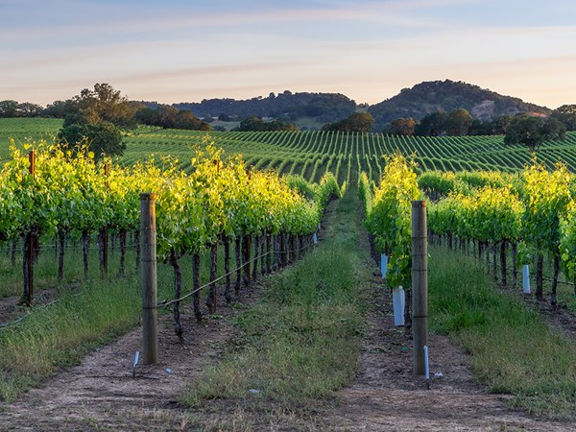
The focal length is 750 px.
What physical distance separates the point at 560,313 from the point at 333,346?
24.3ft

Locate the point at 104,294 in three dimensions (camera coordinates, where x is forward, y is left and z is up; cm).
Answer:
(1392, 343, -146)

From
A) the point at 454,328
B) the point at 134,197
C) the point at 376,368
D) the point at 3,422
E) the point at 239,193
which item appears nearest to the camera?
the point at 3,422

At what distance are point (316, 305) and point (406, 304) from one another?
2.09 meters

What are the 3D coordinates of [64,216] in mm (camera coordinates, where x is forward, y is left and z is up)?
(18375, 5495, -12)

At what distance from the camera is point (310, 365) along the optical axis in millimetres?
9297

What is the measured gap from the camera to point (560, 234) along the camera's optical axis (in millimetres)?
16234

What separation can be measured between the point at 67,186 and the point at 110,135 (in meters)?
47.8

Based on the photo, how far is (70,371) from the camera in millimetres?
9367

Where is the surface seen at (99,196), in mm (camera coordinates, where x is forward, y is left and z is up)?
(20578, 5201, 543)

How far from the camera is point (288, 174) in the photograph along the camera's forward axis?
2694 inches

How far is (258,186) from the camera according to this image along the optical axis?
2011cm

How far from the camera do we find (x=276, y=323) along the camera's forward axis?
42.3ft

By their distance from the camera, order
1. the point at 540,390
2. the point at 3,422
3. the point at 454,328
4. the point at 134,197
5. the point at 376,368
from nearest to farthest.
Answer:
the point at 3,422
the point at 540,390
the point at 376,368
the point at 454,328
the point at 134,197

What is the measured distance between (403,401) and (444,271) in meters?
10.0

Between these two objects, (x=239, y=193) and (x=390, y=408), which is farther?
(x=239, y=193)

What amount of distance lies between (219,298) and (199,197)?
417cm

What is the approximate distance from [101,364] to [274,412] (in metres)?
3.28

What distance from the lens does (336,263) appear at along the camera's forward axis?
19875 millimetres

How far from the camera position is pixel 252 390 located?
823 centimetres

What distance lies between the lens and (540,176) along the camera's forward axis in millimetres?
18031

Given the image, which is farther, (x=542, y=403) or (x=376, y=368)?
(x=376, y=368)

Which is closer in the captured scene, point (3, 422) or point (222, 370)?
point (3, 422)
